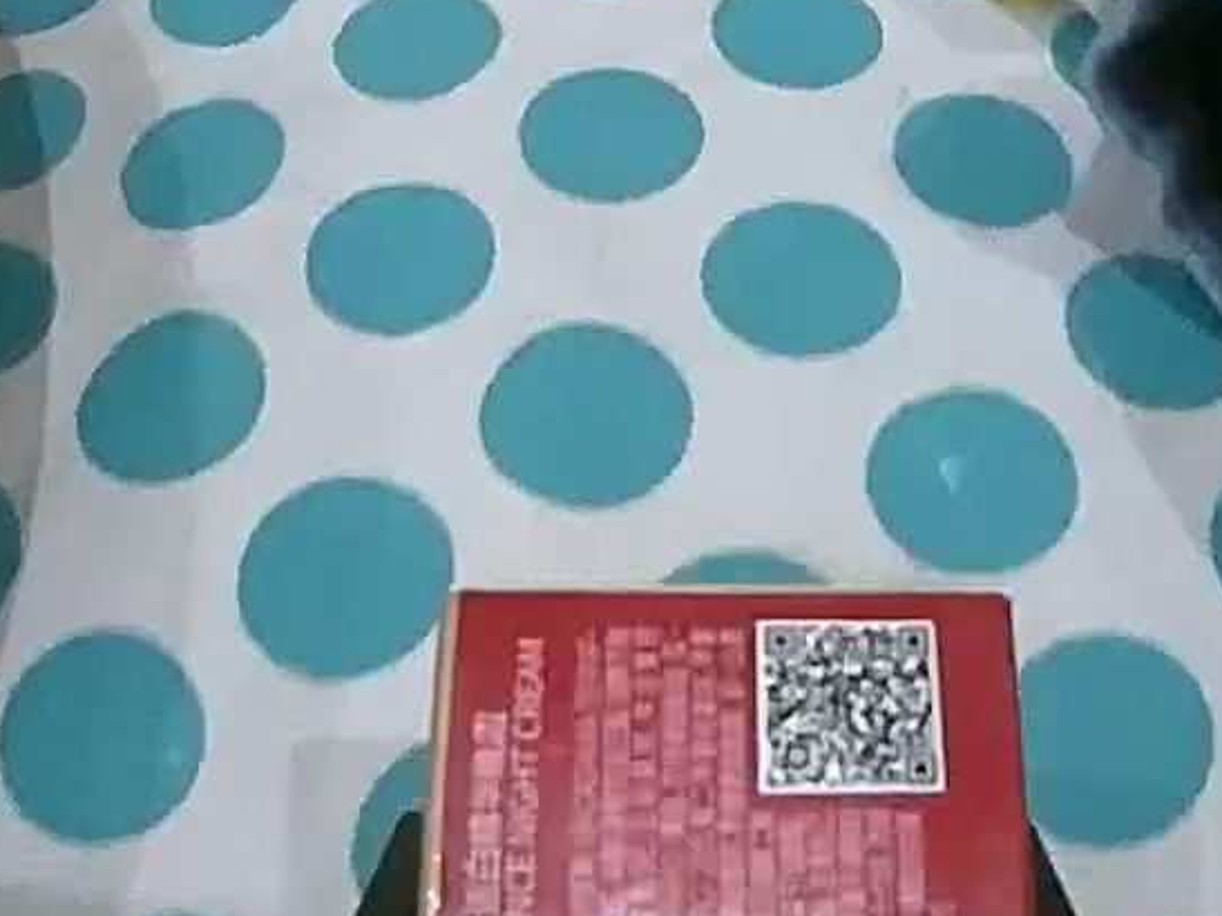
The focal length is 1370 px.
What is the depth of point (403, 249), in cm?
17.0
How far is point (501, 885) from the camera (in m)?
0.090
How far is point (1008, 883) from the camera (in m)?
0.090
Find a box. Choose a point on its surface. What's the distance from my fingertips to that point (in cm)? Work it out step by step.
Where the fingertips would meet: at (710, 837), depth ≈ 13.1 cm
Box: at (729, 838), depth ≈ 9.1 cm
Forward = object depth - fingertip depth = 9.1 - 13.1 = -4.0 cm
Right of the fingertips ≈ 0.1 cm
Down from the fingertips ≈ -1.0 cm
Total distance = √(forward² + right² + down²) = √((-4.0)² + 0.1² + (-1.0)²) = 4.1 cm
